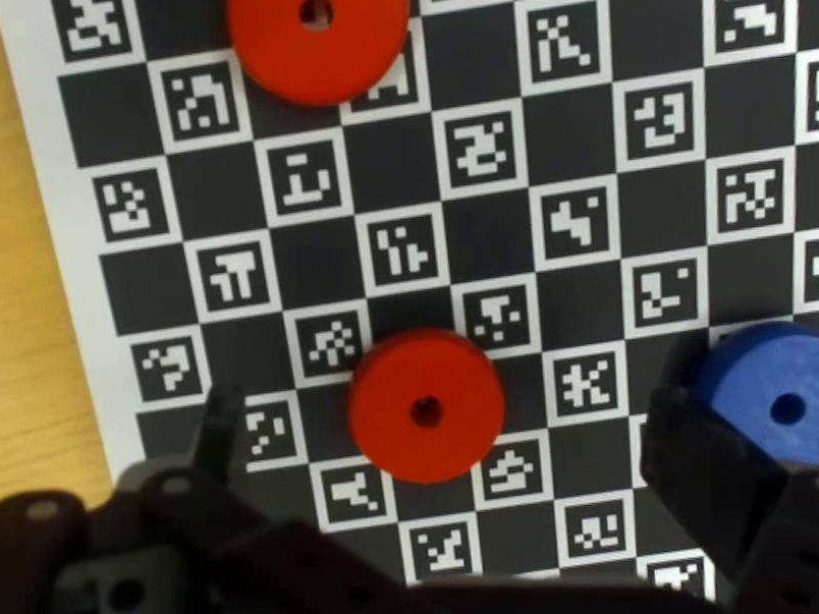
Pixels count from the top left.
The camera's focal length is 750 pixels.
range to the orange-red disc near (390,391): 17 centimeters
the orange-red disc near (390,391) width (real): 4 centimeters
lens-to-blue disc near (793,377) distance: 17 centimeters
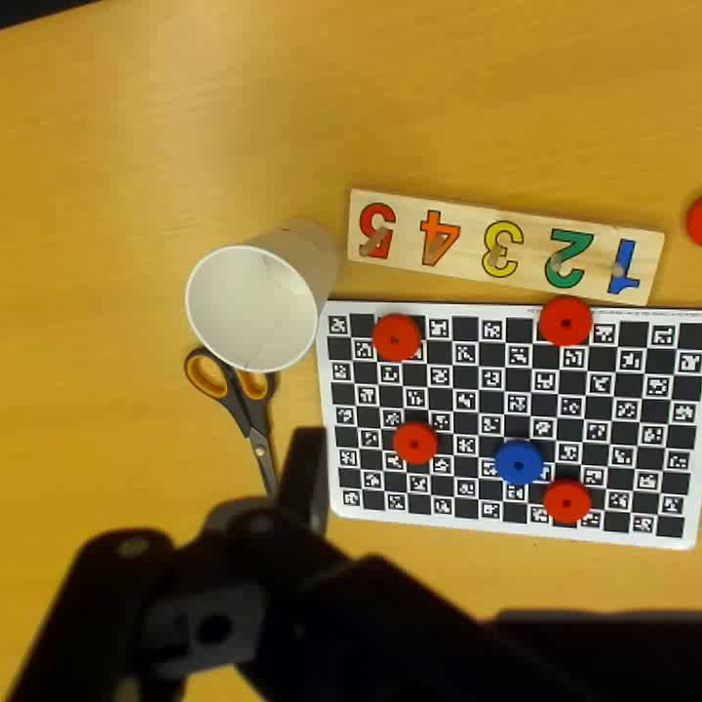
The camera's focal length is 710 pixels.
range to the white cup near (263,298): 53 centimeters
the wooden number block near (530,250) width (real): 5 centimeters
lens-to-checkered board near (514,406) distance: 55 centimeters
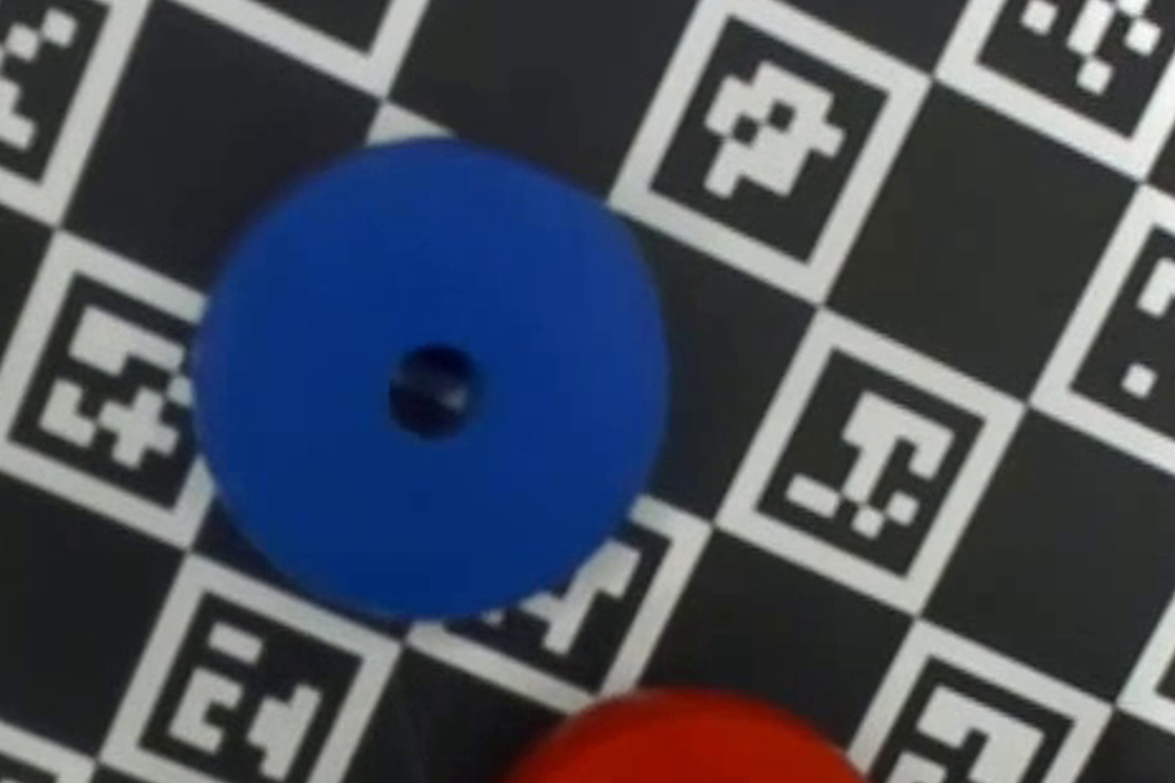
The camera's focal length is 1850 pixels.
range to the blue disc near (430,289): 14 centimeters
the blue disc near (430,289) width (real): 4 centimeters
